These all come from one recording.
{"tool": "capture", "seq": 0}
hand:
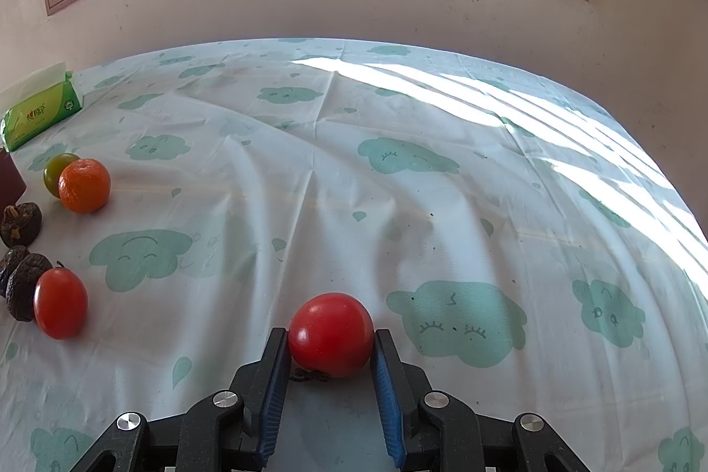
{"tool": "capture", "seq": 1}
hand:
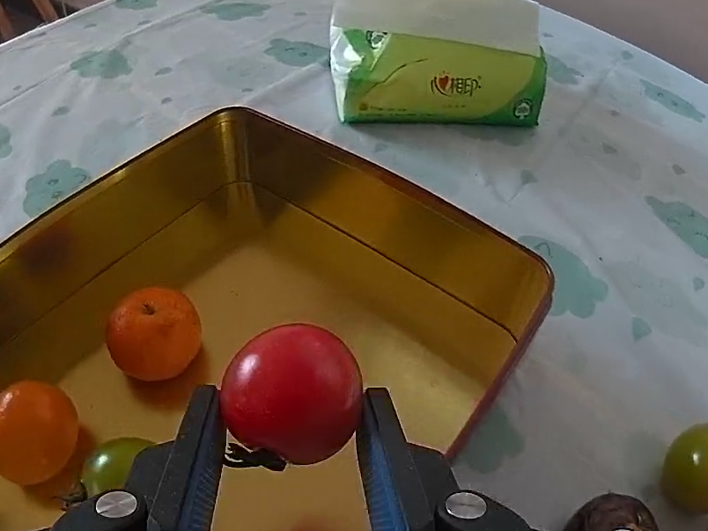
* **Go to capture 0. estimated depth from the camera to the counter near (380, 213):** 17.6 cm
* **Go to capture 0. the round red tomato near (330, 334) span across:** 3.0 cm
